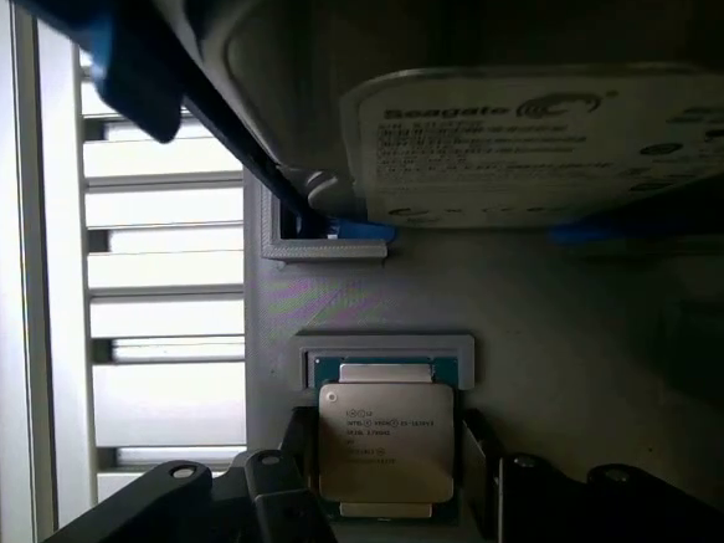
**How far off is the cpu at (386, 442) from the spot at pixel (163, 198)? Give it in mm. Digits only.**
114

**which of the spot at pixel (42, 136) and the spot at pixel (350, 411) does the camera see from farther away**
spot at pixel (42, 136)

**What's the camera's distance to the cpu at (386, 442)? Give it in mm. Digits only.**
149

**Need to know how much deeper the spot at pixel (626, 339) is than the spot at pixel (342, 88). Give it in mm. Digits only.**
117

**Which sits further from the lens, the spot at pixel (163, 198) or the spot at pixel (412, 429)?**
spot at pixel (163, 198)

